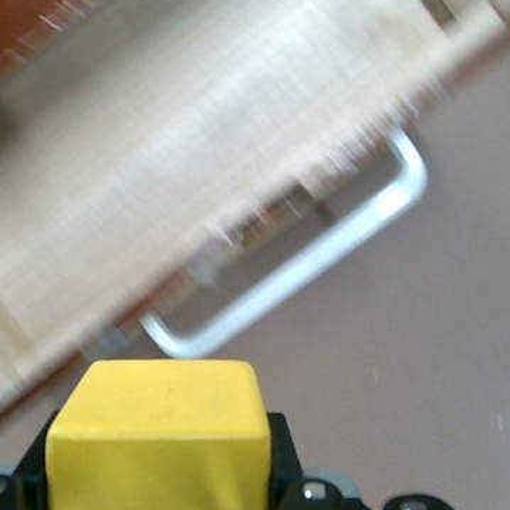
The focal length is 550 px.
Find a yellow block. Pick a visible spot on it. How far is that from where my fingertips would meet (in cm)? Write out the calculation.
Where the fingertips would meet: pixel (171, 442), depth ≈ 16.4 cm
Yellow block: pixel (158, 445), depth ≈ 11.7 cm
Ahead = object depth - fingertip depth = 11.7 - 16.4 = -4.7 cm
Right of the fingertips ≈ 0.0 cm
Down from the fingertips ≈ -1.6 cm
Total distance = √(ahead² + right² + down²) = √((-4.7)² + 0.0² + (-1.6)²) = 5.0 cm
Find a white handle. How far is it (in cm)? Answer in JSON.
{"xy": [398, 196], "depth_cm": 27.9}
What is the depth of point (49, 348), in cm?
30.0
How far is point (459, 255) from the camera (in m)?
0.425
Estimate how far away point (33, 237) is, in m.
0.314
